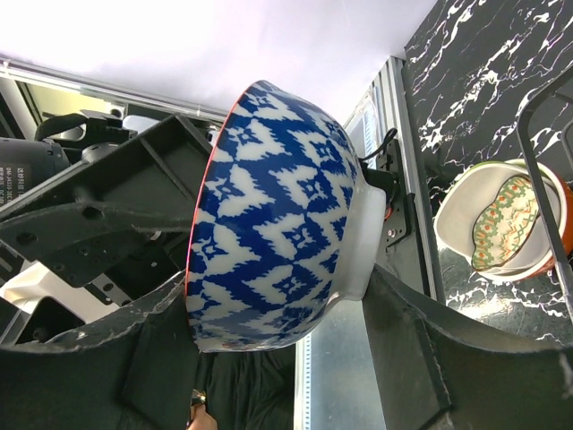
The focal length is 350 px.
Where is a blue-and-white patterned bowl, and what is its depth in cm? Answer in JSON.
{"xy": [285, 237], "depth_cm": 10.5}
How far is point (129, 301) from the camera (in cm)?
22.2
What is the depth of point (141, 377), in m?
0.076
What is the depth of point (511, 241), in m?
0.351
